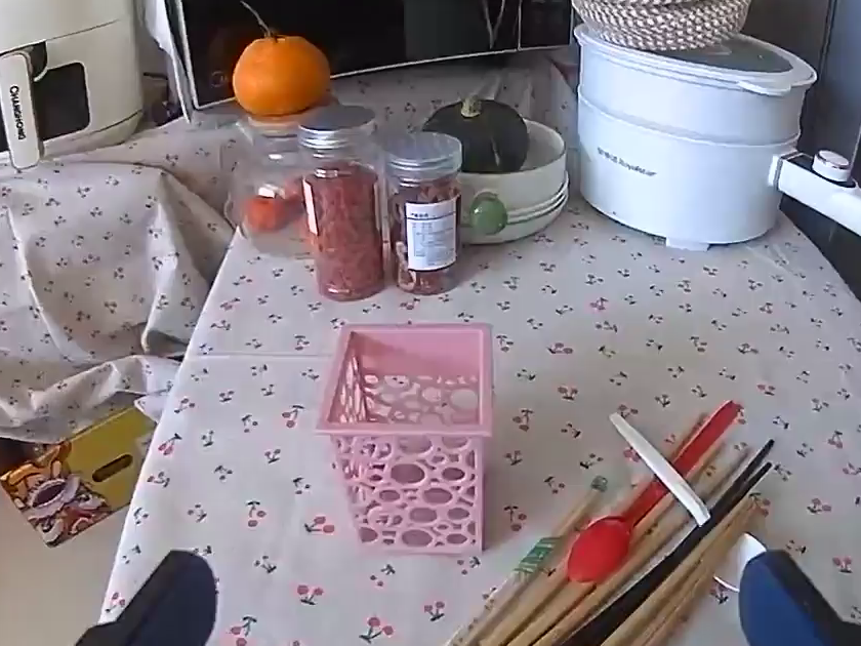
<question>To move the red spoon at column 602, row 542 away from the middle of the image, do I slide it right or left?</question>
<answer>Right</answer>
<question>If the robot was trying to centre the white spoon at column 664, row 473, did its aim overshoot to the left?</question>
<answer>Yes</answer>
